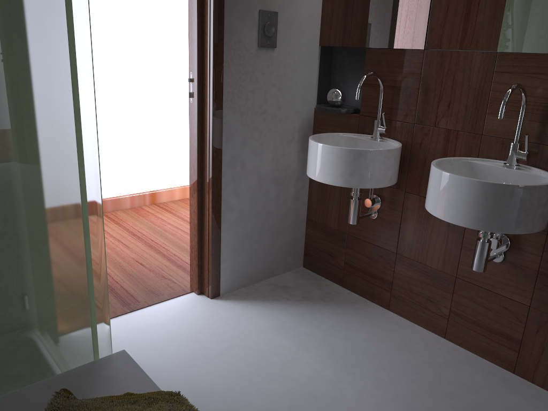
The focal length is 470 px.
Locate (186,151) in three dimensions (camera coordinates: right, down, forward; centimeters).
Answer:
(-73, -45, 397)

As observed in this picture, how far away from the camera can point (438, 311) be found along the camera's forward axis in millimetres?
2206

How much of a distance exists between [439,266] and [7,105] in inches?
72.1

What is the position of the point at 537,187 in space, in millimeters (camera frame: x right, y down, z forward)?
(838, -57, 1511)

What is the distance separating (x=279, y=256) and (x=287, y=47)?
1129 mm

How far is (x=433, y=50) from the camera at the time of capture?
2013 millimetres

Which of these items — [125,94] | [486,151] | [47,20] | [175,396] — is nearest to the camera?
[47,20]

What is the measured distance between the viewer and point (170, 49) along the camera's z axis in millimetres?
3638

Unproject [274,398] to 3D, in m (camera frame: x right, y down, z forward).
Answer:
(0.00, 0.72, 1.77)

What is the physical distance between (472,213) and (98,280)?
1171 mm

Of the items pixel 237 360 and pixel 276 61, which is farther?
pixel 276 61

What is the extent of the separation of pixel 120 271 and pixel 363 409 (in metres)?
1.58

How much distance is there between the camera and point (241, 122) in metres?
2.28

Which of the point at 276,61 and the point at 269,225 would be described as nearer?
the point at 276,61

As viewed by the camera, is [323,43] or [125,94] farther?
[125,94]

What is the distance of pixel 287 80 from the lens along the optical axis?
2.41 metres

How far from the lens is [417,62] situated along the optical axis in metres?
2.07

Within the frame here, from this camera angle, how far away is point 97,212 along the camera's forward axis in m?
1.14

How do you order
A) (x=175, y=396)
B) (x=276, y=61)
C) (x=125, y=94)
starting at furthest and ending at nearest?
(x=125, y=94) > (x=276, y=61) > (x=175, y=396)

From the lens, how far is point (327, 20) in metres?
2.41

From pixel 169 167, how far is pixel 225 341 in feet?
6.95

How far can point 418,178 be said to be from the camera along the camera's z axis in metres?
2.17

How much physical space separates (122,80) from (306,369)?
8.25 ft
